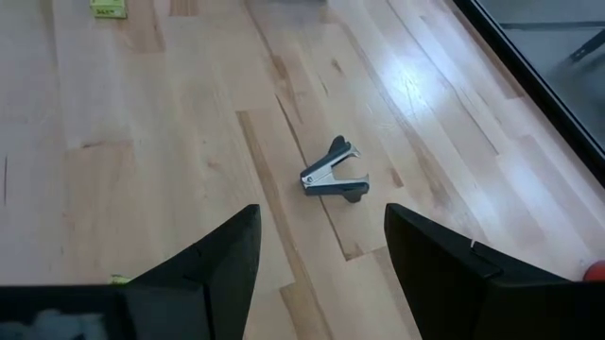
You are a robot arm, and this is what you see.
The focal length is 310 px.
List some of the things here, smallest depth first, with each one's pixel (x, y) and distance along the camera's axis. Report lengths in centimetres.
- small yellow-green object: [118, 280]; 18.5 cm
- red round object: [596, 272]; 30.3 cm

